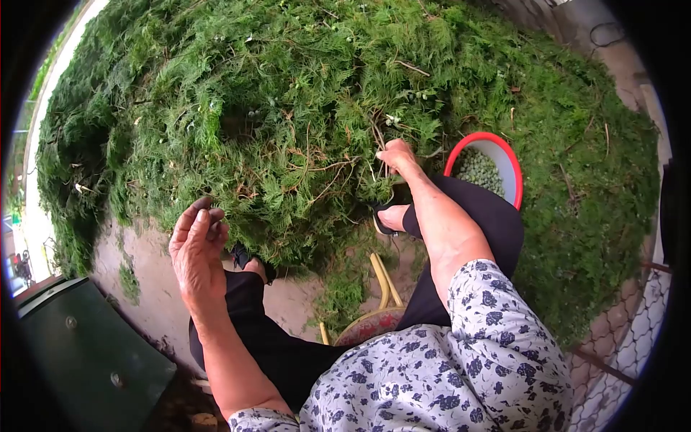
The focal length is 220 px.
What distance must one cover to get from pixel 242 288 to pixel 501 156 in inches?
36.33

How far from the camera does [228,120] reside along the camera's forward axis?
426 millimetres

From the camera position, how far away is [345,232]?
688mm

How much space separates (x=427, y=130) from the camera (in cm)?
50.2

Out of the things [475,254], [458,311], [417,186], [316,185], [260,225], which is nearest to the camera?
[458,311]

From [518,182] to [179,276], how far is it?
3.133 ft

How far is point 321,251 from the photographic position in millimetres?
695

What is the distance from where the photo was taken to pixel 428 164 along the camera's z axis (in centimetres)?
57.6

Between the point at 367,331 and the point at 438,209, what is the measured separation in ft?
1.014

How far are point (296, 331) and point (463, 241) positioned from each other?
707 millimetres

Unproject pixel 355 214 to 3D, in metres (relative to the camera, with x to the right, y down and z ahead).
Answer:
(0.044, -0.001, 0.669)

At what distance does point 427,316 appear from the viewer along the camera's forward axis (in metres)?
0.355

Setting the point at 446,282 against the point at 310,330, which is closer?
the point at 446,282

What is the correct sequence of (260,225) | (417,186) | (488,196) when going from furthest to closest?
(260,225) → (417,186) → (488,196)

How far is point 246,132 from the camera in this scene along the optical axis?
448 mm

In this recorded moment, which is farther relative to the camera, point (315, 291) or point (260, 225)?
point (315, 291)

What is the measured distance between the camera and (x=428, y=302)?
0.364 meters

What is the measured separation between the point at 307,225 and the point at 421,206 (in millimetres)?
348

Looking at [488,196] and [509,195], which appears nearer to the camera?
[488,196]

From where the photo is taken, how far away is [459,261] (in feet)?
0.833

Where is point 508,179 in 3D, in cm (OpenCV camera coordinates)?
(63.2, -13.4, 65.3)

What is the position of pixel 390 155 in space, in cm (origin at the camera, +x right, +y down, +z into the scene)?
(10.1, -12.2, 43.3)

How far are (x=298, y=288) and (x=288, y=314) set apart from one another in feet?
0.403
